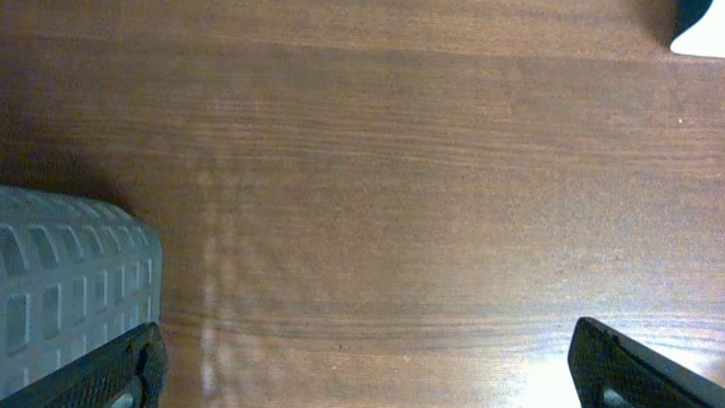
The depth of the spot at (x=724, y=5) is 316 mm.
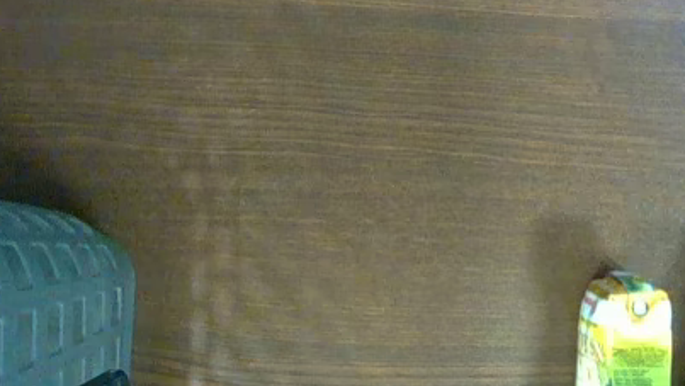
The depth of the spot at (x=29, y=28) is 423 mm.
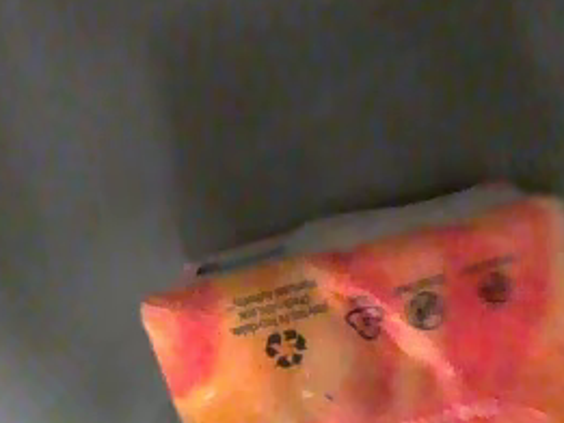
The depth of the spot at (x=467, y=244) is 87 mm.
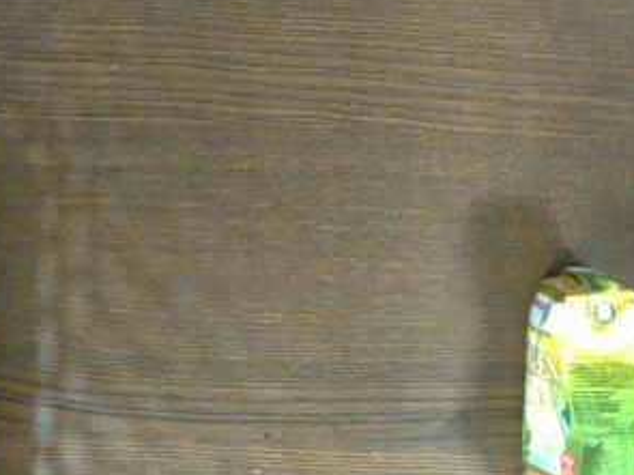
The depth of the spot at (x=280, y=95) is 384 mm.
